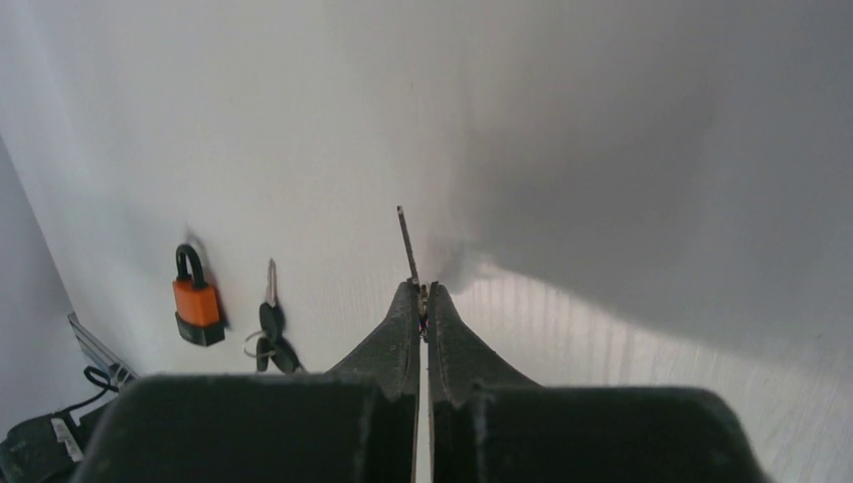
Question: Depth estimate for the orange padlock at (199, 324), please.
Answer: ~30.9 centimetres.

